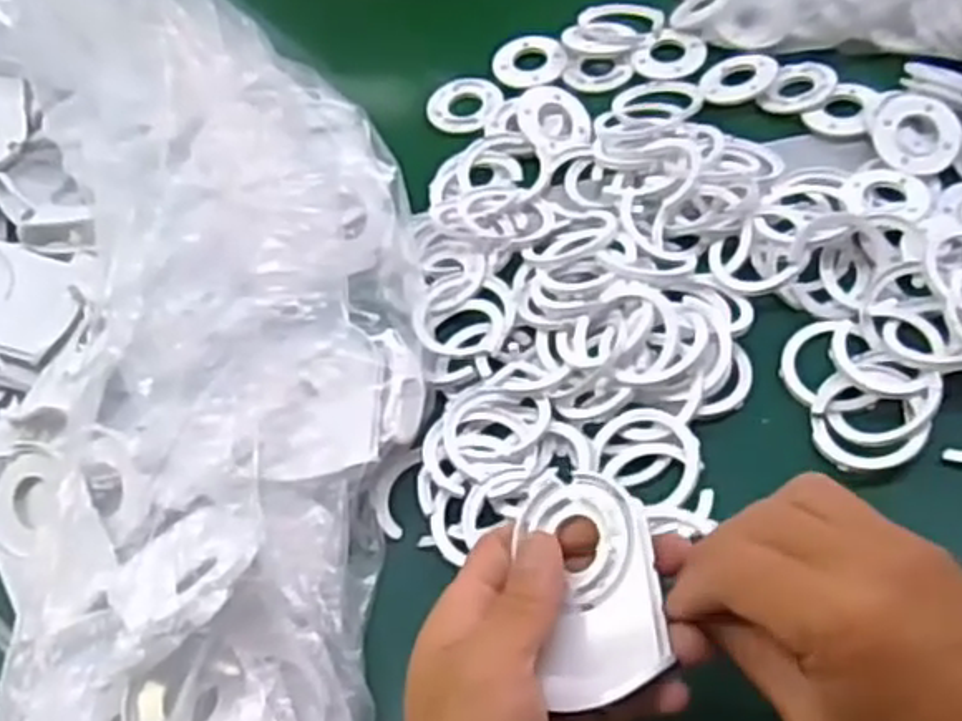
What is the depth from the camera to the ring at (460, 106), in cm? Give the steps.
Edge pixels: (426, 104), (505, 103)
Physical size parallel to the image plane ~ 4.7 cm
Apparent size = sqrt((505 - 426)**2 + (104 - 103)**2) = 79 px
Focal length ~ 1020 px
Depth = focal length * physical size / apparent size = 1020 * 4.7 / 79 = 60.7 cm
